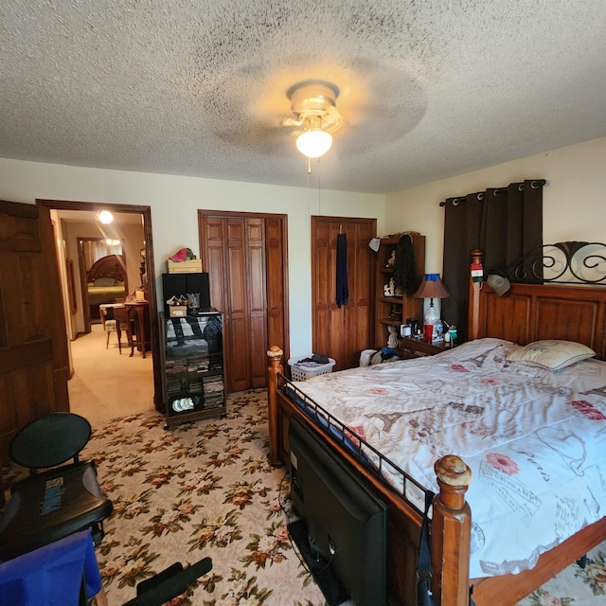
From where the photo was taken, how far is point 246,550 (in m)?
1.86

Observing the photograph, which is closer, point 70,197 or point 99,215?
point 70,197

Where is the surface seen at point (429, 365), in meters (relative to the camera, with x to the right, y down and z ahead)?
(1.09, 0.53, 2.85)

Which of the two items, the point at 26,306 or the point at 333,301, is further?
the point at 333,301

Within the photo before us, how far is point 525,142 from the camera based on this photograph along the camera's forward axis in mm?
2645

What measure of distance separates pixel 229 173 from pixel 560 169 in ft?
9.95

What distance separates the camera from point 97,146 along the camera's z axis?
258 cm

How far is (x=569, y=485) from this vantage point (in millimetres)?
1396

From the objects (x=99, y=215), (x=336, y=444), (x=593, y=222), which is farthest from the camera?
(x=99, y=215)

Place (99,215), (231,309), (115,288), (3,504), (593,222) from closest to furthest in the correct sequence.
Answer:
(3,504) < (593,222) < (231,309) < (99,215) < (115,288)

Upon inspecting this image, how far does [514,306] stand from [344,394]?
6.40 feet

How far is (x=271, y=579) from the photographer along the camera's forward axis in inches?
66.6

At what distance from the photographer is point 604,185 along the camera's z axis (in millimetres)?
2551

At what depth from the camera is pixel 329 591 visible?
5.24 feet

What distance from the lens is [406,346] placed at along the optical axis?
3926 mm

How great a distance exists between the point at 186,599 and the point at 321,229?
3.79 metres

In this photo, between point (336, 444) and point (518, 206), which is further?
point (518, 206)

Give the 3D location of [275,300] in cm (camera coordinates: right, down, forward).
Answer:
(-36, -3, 427)

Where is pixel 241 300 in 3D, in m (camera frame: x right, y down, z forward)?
(-0.76, -0.03, 4.09)

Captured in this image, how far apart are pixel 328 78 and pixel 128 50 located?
92cm

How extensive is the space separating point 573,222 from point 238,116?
2.78 meters

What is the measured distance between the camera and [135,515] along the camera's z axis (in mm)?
2131

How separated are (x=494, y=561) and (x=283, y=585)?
40.9 inches
